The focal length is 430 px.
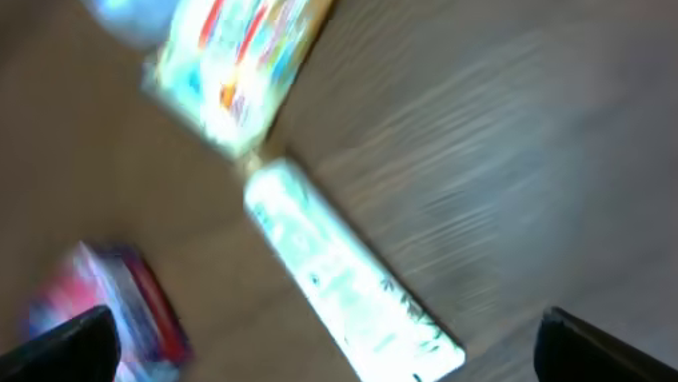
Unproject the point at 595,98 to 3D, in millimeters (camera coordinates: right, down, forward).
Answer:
(168, -61, 284)

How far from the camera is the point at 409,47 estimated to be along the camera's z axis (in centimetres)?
33.4

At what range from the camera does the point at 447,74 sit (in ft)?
1.055

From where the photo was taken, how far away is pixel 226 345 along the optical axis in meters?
0.377

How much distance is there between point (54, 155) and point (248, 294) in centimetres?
30.4

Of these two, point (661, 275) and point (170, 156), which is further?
point (170, 156)

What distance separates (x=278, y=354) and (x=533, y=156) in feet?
0.811

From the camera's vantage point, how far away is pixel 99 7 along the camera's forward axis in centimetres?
38.8

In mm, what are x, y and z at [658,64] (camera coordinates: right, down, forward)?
(200, -79, 272)

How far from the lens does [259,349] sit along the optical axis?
1.196 feet

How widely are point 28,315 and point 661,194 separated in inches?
23.71

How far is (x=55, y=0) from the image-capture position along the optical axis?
507 millimetres

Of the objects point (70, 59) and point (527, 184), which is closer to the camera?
point (527, 184)

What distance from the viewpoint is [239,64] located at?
0.356 m

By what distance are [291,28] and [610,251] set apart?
0.280 metres

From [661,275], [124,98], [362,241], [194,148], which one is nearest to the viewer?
[661,275]

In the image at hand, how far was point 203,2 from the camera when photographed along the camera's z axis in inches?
14.03

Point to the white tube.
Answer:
(349, 289)
